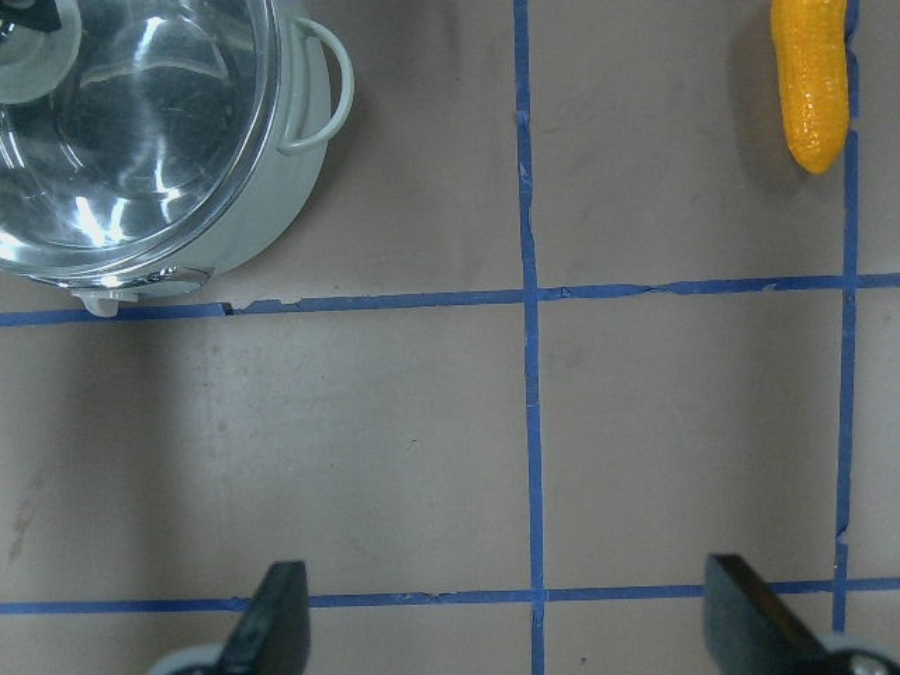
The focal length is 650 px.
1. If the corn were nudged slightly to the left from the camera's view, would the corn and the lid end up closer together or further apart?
Closer together.
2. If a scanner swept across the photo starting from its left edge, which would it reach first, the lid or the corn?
The lid.
